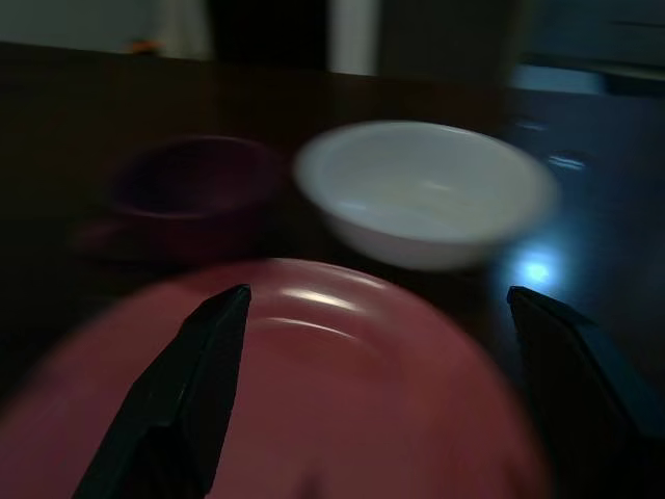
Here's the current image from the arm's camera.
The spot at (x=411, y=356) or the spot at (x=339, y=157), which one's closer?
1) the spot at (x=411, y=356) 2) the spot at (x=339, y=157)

1

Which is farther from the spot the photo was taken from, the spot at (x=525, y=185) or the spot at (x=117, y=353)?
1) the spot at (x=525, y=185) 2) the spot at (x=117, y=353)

1

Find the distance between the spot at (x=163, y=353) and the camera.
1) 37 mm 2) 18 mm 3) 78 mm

3

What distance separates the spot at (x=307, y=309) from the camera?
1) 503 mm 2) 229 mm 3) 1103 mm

2

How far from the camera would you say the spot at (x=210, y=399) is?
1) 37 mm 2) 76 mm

2

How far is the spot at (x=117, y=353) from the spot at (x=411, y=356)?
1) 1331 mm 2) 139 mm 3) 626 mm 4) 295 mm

2

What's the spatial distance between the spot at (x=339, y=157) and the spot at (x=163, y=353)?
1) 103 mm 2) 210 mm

2

